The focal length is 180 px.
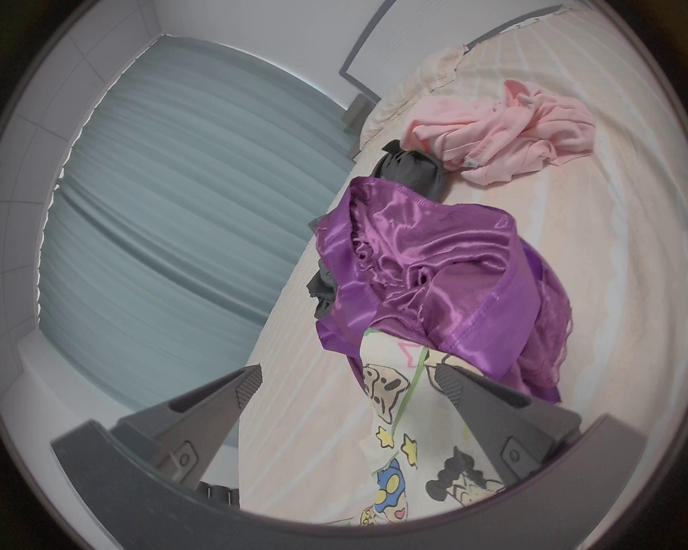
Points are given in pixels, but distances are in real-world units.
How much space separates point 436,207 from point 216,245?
128.9 centimetres

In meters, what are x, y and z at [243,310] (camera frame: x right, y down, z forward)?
(-0.703, 0.244, 1.189)

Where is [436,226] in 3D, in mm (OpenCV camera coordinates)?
(84, -44, 153)

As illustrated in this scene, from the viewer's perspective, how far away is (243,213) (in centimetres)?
109.2

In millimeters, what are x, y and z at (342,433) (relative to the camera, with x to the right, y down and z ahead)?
(-1, 191, 182)

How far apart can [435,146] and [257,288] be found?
4.146 ft

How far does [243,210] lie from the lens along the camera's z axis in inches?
42.90

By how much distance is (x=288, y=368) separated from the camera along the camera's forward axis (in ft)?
1.364

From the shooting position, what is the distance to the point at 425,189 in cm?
20.1

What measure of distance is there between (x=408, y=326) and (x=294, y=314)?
50.8 centimetres

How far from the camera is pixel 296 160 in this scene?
1.163 meters

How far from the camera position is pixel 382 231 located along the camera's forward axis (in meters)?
0.195

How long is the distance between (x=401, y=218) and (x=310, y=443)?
330mm

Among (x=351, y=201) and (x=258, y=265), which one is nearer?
(x=351, y=201)

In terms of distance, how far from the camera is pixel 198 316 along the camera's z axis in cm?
108.2

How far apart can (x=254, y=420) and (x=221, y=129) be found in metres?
1.632

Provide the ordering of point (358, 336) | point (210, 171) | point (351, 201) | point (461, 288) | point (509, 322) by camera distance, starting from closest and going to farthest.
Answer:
point (509, 322) → point (461, 288) → point (358, 336) → point (351, 201) → point (210, 171)

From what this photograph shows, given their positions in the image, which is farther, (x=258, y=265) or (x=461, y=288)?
(x=258, y=265)

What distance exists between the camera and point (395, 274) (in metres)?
0.182

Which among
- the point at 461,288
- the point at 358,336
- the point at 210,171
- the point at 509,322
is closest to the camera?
the point at 509,322

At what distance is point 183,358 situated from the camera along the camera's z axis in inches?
42.16

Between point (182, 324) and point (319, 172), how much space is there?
1.480m

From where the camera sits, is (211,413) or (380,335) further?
(380,335)
